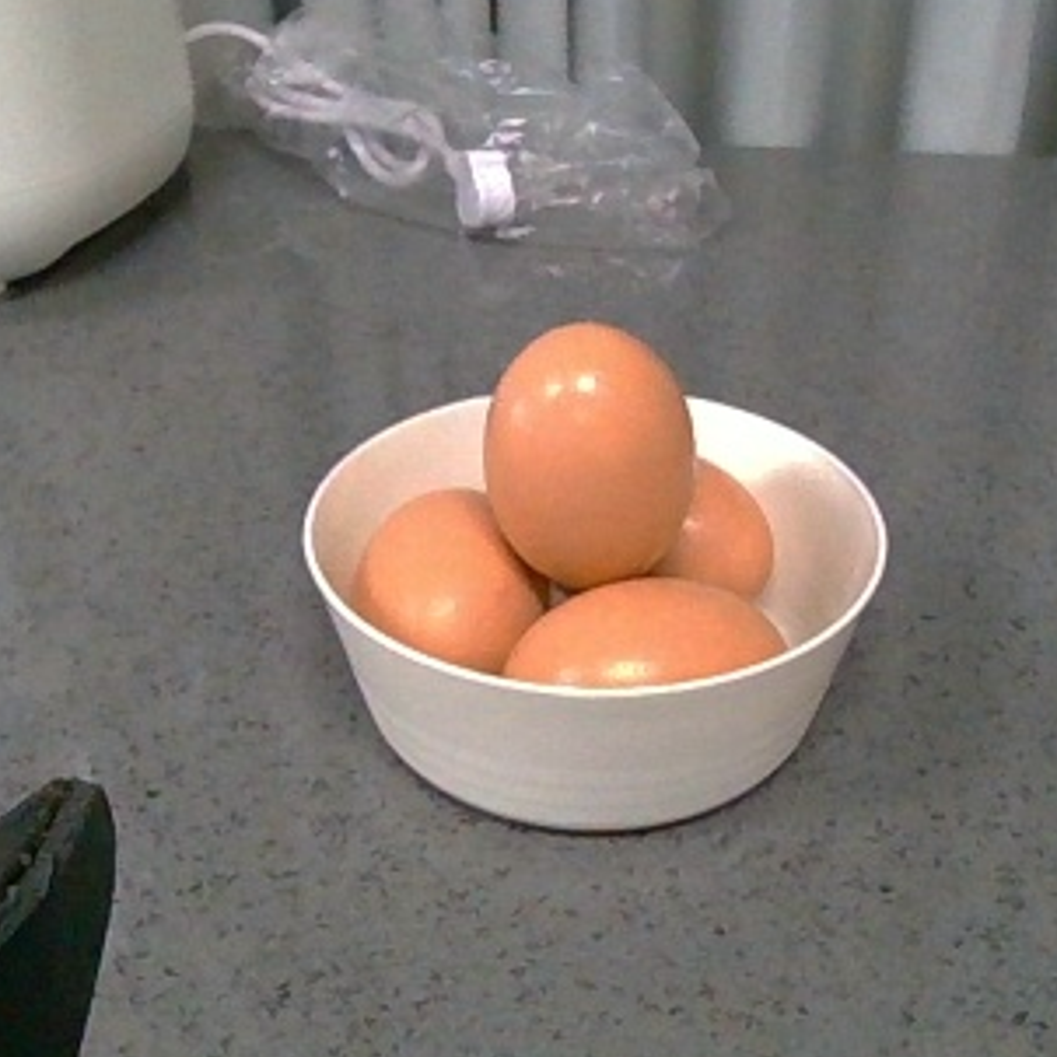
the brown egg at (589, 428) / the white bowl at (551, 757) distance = 0.062 meters.
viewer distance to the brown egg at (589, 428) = 0.264 meters.
